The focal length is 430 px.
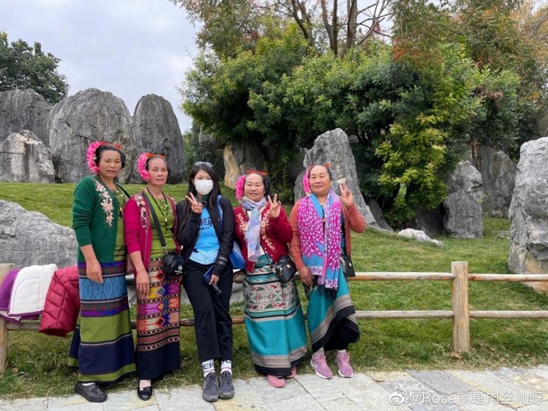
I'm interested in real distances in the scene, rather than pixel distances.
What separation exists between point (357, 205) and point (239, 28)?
665 cm

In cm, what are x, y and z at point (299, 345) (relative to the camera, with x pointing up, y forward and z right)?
(-109, 339, 20)

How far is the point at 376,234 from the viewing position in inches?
367

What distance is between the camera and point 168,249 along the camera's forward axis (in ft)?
10.3

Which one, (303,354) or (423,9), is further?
(423,9)

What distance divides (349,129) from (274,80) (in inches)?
98.3

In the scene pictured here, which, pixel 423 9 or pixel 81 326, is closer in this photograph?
pixel 81 326

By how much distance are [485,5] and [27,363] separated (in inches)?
556

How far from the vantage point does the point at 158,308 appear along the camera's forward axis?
10.3ft

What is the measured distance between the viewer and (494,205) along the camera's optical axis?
592 inches

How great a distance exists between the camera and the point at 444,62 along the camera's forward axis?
33.3 feet

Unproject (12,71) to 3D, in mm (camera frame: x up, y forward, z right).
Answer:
(7566, 24601, -14812)

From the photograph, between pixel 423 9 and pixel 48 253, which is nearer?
pixel 48 253

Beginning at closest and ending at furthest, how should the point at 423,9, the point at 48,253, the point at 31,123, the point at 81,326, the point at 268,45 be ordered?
1. the point at 81,326
2. the point at 48,253
3. the point at 423,9
4. the point at 268,45
5. the point at 31,123

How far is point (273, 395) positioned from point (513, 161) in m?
17.7

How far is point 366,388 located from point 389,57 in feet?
30.2

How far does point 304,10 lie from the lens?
48.0ft

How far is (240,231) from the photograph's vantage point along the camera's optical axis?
328 cm

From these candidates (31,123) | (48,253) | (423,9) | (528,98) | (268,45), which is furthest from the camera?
(31,123)

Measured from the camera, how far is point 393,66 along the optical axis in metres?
10.4

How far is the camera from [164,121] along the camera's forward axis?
55.4ft

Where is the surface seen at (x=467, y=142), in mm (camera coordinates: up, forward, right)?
(1687, 11667, 5201)

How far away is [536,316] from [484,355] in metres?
0.63
